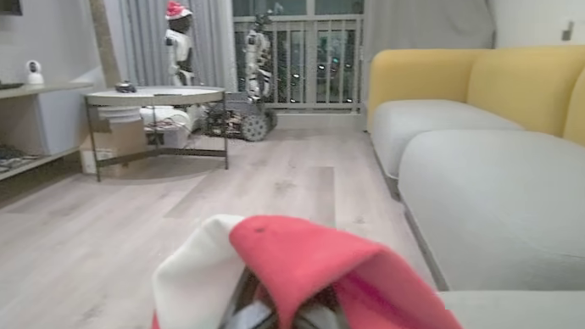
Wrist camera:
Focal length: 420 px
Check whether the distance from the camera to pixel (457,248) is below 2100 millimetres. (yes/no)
yes
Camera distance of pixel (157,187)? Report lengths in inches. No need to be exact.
about 86 inches
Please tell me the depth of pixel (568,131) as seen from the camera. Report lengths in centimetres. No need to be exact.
about 168 centimetres
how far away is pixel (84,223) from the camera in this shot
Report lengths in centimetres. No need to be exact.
about 174 centimetres
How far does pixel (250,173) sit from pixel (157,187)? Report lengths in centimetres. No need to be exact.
about 53 centimetres
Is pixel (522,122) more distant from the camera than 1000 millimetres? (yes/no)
yes
